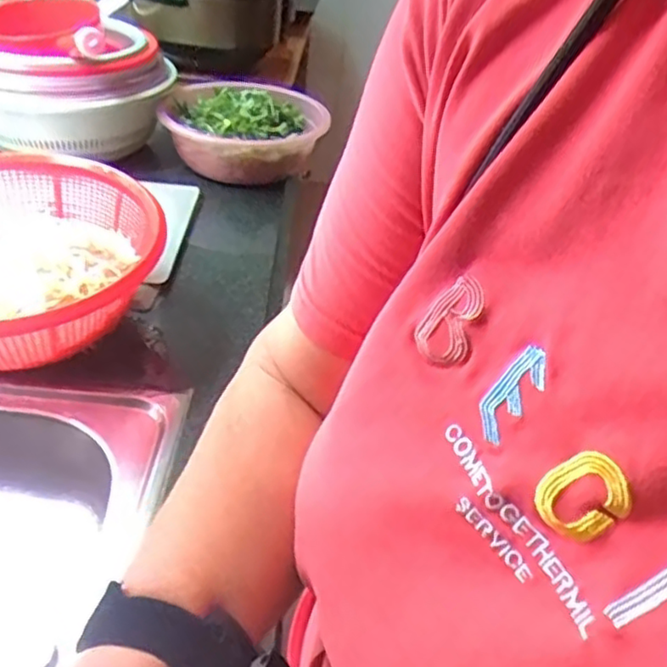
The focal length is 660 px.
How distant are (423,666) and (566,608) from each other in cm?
5.7

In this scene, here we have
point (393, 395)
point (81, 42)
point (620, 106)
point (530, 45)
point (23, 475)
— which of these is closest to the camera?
point (620, 106)

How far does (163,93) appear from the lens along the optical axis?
1.017 meters

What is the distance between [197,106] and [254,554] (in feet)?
2.961

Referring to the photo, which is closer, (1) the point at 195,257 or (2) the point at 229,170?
(1) the point at 195,257

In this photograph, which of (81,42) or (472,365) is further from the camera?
(81,42)

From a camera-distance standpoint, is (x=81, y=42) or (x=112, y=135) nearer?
(x=81, y=42)

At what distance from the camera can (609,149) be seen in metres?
0.168

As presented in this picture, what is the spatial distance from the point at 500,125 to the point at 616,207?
0.044 meters

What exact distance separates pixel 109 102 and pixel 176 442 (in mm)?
579

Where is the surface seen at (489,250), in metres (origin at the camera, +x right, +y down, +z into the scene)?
(0.046, -0.024, 0.194)

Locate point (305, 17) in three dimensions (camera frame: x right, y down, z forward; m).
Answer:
(-0.084, -0.968, 2.025)

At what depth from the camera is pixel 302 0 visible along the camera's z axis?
199.3cm

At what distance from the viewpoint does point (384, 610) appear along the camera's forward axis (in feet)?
0.736

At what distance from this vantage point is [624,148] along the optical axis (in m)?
0.166

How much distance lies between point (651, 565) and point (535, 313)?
69mm

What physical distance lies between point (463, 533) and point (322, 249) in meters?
0.138

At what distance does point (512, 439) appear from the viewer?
0.188m

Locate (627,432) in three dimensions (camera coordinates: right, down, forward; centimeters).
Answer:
(7.0, 2.4, 15.8)

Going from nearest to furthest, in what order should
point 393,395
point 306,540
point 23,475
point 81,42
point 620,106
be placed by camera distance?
point 620,106, point 393,395, point 306,540, point 23,475, point 81,42

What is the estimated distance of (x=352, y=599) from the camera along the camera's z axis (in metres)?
0.236

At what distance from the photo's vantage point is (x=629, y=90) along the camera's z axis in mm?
165

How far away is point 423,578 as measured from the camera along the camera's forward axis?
21.4 centimetres
